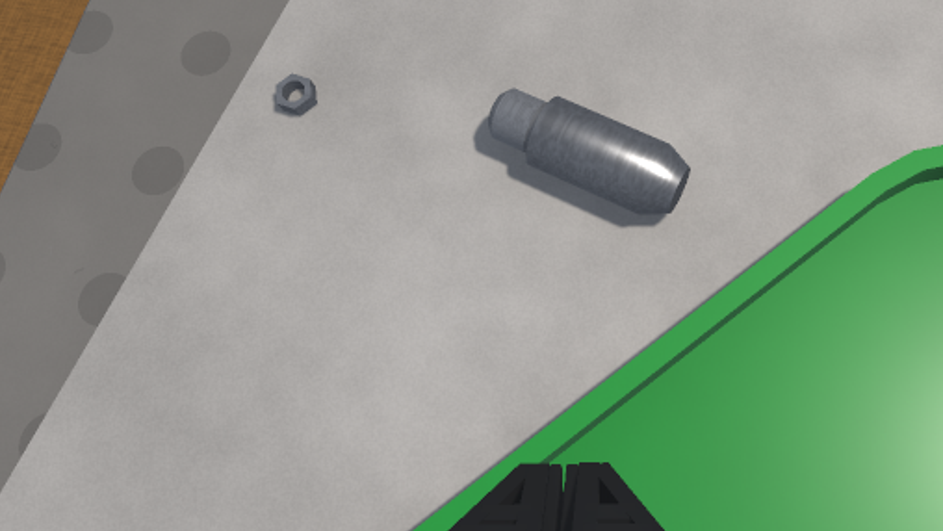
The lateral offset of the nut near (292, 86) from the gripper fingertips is 84 millimetres left.
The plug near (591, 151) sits 115 millimetres from the gripper's fingertips.
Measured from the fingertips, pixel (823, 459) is 106 millimetres away.
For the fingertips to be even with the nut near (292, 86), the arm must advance 148 millimetres.
